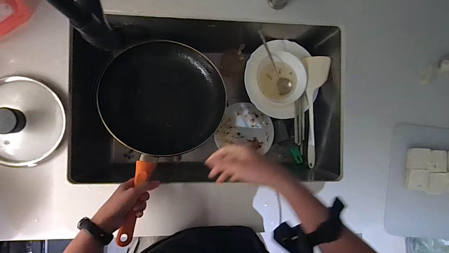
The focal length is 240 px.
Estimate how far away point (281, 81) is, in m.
0.642
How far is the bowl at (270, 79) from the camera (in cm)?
67.6
